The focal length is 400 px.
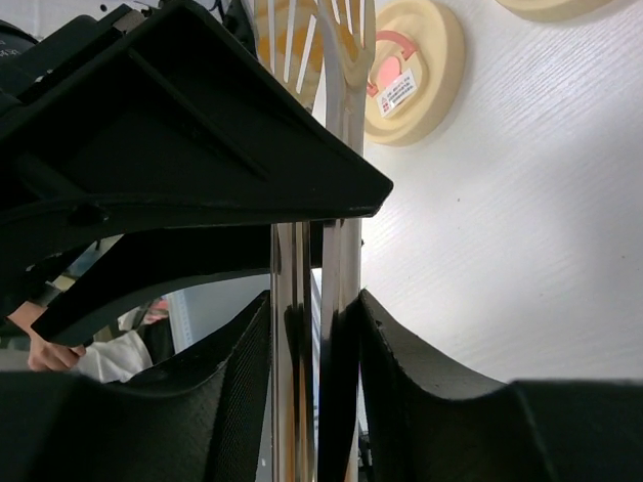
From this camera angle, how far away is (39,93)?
0.10 meters

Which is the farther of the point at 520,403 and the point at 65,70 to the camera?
the point at 65,70

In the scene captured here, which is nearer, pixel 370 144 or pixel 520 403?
pixel 520 403

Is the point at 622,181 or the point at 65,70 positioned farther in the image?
the point at 622,181

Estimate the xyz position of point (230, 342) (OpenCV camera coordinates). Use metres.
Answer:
(-0.021, 0.024, 0.095)

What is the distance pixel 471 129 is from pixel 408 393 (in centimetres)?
26.4

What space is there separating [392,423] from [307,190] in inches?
2.44

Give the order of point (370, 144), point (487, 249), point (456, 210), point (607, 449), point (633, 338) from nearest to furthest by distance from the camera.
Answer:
point (607, 449)
point (633, 338)
point (487, 249)
point (456, 210)
point (370, 144)

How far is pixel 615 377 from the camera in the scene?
217 mm

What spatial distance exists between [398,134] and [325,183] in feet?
0.75

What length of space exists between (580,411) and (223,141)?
9.8 centimetres

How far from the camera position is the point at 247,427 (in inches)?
3.55

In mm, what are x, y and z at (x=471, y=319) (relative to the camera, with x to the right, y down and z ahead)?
(109, 57, 290)

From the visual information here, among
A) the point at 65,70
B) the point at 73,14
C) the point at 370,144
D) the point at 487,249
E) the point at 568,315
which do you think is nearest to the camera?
the point at 65,70

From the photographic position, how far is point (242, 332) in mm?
102

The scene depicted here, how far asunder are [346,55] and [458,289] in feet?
0.69

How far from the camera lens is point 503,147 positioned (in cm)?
27.0

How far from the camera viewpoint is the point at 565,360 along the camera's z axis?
23.8 cm

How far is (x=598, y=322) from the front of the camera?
0.22 m

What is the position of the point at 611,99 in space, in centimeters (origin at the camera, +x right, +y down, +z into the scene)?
(16.0, -7.8, 21.9)

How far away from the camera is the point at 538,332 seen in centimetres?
25.1

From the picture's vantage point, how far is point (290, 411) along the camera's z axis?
4.92 inches

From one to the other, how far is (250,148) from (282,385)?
73 mm
